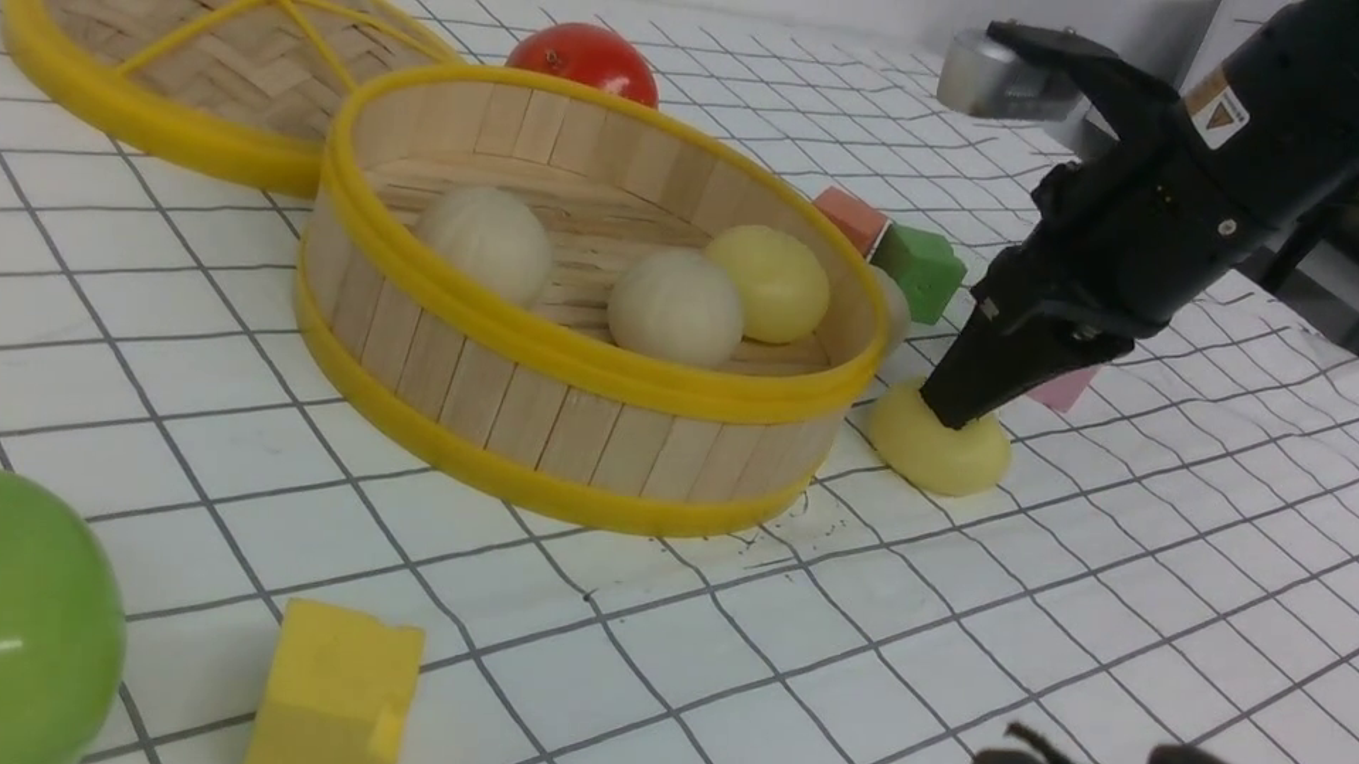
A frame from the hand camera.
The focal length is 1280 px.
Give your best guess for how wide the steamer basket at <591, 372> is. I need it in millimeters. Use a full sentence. The steamer basket at <591, 372> is approximately 198 millimeters in width.
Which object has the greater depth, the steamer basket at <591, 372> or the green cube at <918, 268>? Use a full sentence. Between the steamer basket at <591, 372> and the green cube at <918, 268>, the one lying at greater depth is the green cube.
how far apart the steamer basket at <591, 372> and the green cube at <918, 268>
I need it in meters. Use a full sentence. Going straight from the steamer basket at <591, 372> to the green cube at <918, 268> covers 0.286 meters.
